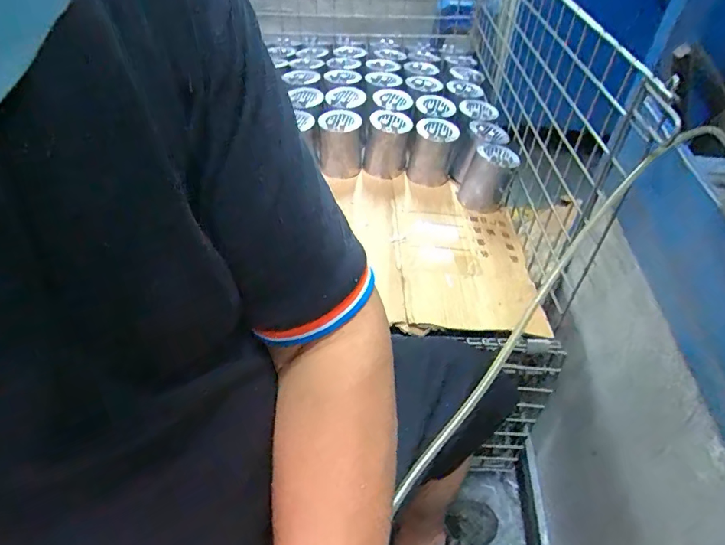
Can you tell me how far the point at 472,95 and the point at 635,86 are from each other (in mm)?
536

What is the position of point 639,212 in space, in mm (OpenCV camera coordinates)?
(380, -82, 649)

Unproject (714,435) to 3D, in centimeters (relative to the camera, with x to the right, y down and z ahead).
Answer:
(34.8, 16.1, 46.8)

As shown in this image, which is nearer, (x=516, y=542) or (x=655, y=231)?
(x=655, y=231)

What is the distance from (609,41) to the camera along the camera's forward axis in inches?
25.21

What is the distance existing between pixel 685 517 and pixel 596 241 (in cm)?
36.3

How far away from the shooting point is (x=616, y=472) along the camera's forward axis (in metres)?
0.661

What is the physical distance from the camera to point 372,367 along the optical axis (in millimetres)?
319

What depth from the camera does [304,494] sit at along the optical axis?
0.900ft

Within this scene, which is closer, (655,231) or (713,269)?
(713,269)

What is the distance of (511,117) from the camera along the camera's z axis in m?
1.007

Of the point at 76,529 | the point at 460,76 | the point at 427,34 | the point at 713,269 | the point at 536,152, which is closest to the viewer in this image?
the point at 76,529

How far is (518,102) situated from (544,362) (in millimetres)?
527

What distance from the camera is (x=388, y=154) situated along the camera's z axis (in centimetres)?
99.4

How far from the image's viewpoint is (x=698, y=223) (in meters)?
0.530

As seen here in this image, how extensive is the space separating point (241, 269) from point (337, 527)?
15.5 centimetres

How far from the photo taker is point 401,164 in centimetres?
103.8

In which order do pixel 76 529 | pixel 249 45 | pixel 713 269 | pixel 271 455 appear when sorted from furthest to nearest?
pixel 713 269 → pixel 271 455 → pixel 249 45 → pixel 76 529

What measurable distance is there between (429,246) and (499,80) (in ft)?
1.526

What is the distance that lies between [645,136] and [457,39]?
2.970 ft

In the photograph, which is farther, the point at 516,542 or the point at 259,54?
the point at 516,542

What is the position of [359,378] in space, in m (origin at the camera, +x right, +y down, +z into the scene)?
(-0.002, 0.068, 0.307)

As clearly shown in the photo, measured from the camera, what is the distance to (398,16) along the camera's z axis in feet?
4.466
